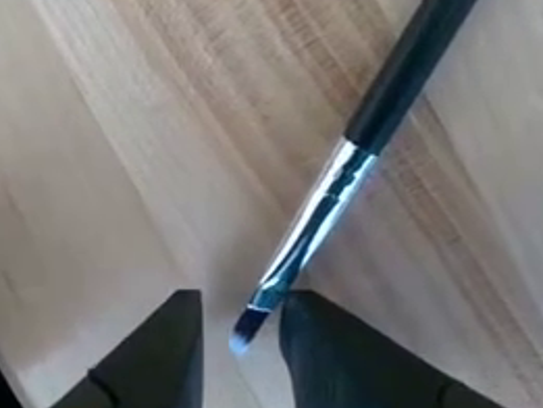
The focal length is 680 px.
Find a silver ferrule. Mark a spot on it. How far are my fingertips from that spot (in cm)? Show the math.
Where the fingertips would meet: pixel (257, 322), depth ≈ 10.9 cm
Silver ferrule: pixel (350, 165), depth ≈ 8.2 cm
Ahead = object depth − fingertip depth = 8.2 − 10.9 = -2.7 cm
Right of the fingertips ≈ 0.9 cm
Down from the fingertips ≈ -2.4 cm
Total distance = √(ahead² + right² + down²) = √((-2.7)² + 0.9² + (-2.4)²) = 3.7 cm
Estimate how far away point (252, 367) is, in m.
0.10
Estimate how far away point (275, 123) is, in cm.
8.4
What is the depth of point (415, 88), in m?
0.08
